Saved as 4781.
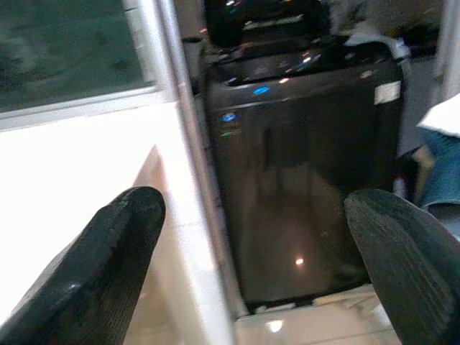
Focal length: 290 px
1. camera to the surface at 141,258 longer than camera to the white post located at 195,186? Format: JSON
{"estimate": false}
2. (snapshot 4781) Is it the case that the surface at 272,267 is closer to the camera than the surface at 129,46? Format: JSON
{"estimate": false}
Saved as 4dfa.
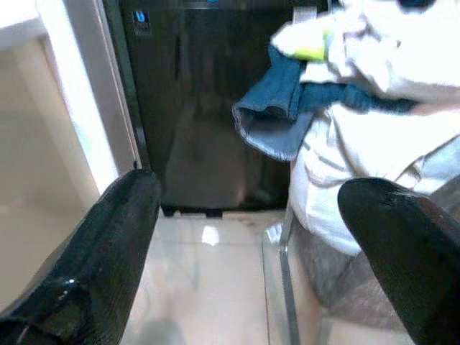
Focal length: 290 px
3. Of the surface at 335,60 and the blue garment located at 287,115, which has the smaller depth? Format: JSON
{"estimate": "surface at 335,60"}
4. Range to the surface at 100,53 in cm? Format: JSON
{"estimate_cm": 70.3}
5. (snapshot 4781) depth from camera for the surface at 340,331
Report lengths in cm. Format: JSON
{"estimate_cm": 86.3}
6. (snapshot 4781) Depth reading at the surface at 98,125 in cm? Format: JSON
{"estimate_cm": 55.7}
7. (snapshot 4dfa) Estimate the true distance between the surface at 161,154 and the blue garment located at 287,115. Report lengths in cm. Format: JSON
{"estimate_cm": 59.6}
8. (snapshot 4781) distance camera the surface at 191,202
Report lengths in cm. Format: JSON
{"estimate_cm": 64.3}
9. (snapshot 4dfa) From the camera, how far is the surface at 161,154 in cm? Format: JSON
{"estimate_cm": 95.3}
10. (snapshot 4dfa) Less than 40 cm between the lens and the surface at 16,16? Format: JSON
{"estimate": false}
